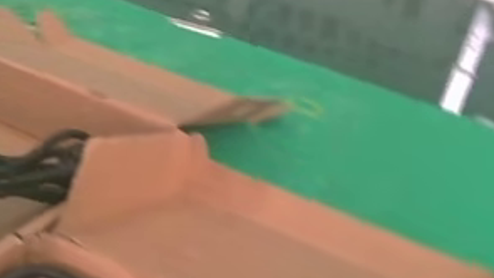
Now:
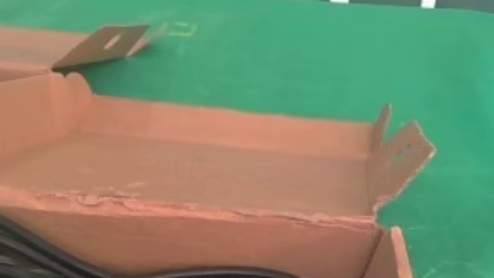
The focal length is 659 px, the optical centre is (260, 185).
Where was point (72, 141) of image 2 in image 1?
[179, 208]
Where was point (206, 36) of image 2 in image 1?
[332, 121]
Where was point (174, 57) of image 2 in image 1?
[295, 136]
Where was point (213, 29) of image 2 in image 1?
[339, 115]
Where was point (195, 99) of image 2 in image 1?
[310, 191]
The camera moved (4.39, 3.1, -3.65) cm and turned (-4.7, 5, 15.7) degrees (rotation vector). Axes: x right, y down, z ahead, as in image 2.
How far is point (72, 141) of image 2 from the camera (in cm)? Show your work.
In image 1: (179, 208)
Lens distortion: small
With the camera's turn undone = (179, 208) rotated by (4.7, -5, -15.7) degrees = (123, 184)
Disparity in x = 123 - 72 = 51 px
Pixels from centre = 123 - 260 = -137 px
Depth = (focal length × move right - pixels from centre × move ahead) / disparity = (659 × 4.39 - (-137) × (-3.65)) / 51 = (2893.01 - 500.05) / 51 = 2392.96 / 51 = 46.9 cm
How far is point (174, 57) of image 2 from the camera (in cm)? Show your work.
In image 1: (295, 136)
Lens distortion: small
With the camera's turn undone = (295, 136) rotated by (4.7, -5, -15.7) degrees = (216, 82)
Disparity in x = 216 - 174 = 42 px
Pixels from centre = 216 - 260 = -44 px
Depth = (focal length × move right - pixels from centre × move ahead) / disparity = (659 × 4.39 - (-44) × (-3.65)) / 42 = (2893.01 - 160.6) / 42 = 2732.41 / 42 = 65.1 cm
